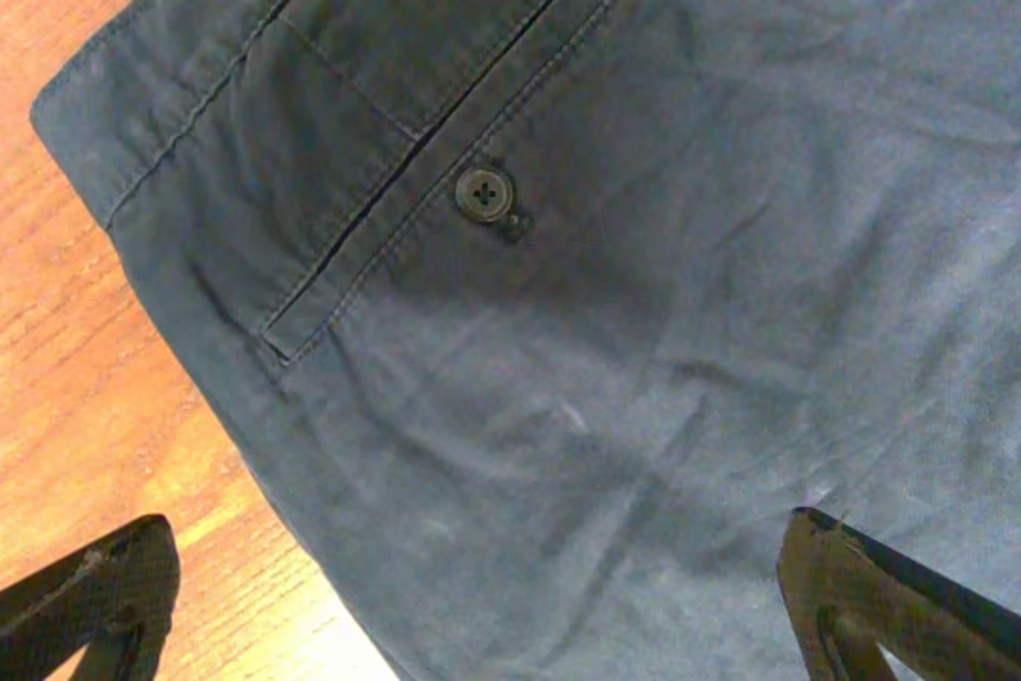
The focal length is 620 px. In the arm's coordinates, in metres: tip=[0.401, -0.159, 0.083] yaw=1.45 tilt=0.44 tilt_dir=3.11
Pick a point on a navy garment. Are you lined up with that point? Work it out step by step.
Navy garment: pixel (543, 398)
Spot straight below the gripper: (485, 469)
Offset right in the picture ≈ 0.016 m
Offset up in the picture ≈ 0.020 m
Picture right, in the arm's axes = (cos(yaw), sin(yaw)) = (cos(1.45), sin(1.45)) = (0.121, 0.993)
Picture up, in the arm's axes = (-sin(yaw), cos(yaw)) = (-0.993, 0.121)
Move = offset right * picture right + offset up * picture up = 0.016 * (0.121, 0.993) + 0.020 * (-0.993, 0.121) = (-0.018, 0.018) m
Target = tip + move = (0.401, -0.159) + (-0.018, 0.018) = (0.383, -0.141) m
Distance to move = sqrt((-0.018)^2 + 0.018^2) = 0.025 m
Lined up (within 0.02 m)? 0.025 >= 0.02, so no
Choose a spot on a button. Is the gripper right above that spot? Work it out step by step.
Button: pixel (484, 192)
Spot straight below the gripper: (485, 469)
Offset right in the picture ≈ 0.000 m
Offset up in the picture ≈ 0.076 m
Picture right, in the arm's axes = (cos(yaw), sin(yaw)) = (cos(1.45), sin(1.45)) = (0.121, 0.993)
Picture up, in the arm's axes = (-sin(yaw), cos(yaw)) = (-0.993, 0.121)
Move = offset right * picture right + offset up * picture up = 0.000 * (0.121, 0.993) + 0.076 * (-0.993, 0.121) = (-0.075, 0.009) m
Target = tip + move = (0.401, -0.159) + (-0.075, 0.009) = (0.326, -0.150) m
Distance to move = sqrt((-0.075)^2 + 0.009^2) = 0.076 m
Lined up (within 0.02 m)? 0.076 >= 0.02, so no
